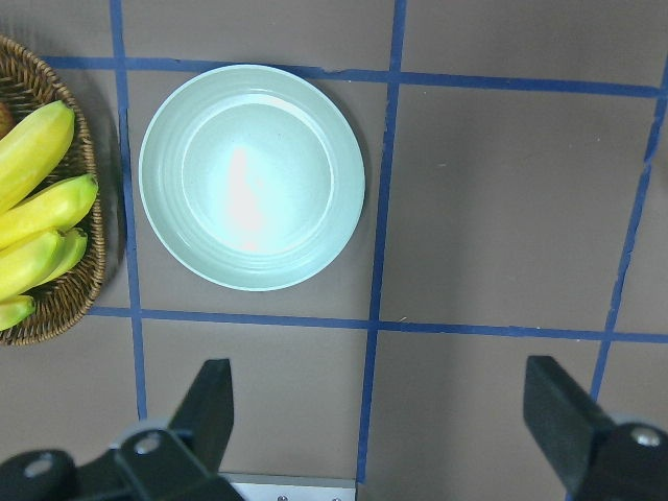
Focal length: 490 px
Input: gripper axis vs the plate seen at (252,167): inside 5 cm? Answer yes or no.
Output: no
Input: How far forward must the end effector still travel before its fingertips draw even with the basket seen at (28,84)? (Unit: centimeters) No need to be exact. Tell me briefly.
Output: Approx. 28 cm.
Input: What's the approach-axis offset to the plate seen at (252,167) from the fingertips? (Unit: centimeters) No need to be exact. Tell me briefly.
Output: Roughly 30 cm ahead of the tips.
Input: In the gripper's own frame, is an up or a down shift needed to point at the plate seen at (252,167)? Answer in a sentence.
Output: Move the gripper up.
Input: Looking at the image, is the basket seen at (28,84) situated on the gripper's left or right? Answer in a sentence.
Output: I'm going with left.
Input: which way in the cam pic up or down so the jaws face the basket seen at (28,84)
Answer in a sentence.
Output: The answer is up.
